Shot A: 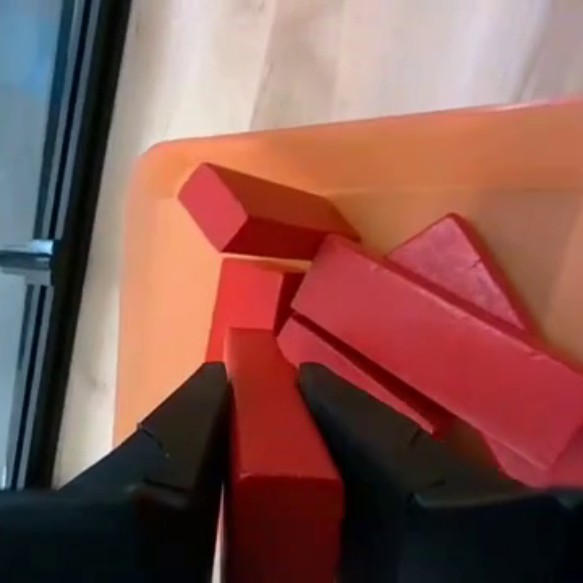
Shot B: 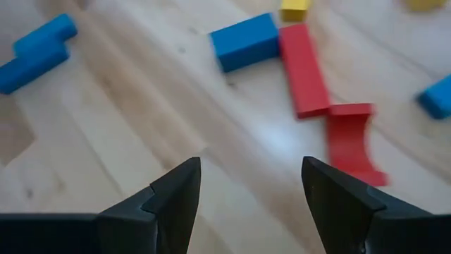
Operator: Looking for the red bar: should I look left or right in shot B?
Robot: Right.
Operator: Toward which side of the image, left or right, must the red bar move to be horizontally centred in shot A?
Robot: Left.
